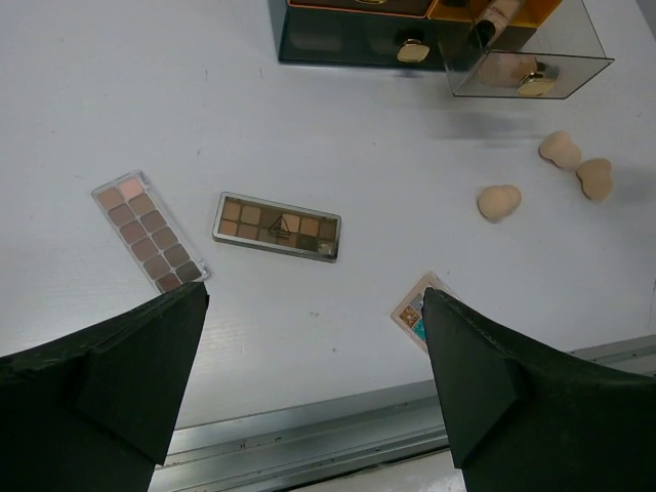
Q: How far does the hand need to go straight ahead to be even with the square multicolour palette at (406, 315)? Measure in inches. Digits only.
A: 5.3
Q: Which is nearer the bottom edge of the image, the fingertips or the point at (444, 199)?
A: the fingertips
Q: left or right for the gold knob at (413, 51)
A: right
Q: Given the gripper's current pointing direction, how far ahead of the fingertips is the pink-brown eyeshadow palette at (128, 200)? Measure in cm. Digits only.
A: 20.2
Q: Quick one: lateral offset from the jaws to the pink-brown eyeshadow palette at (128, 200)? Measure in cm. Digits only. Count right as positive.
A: -19.1
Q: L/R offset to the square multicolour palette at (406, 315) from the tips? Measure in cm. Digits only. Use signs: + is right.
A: +8.8
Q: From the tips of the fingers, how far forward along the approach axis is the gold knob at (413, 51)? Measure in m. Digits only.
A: 0.424
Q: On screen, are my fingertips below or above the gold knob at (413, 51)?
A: below
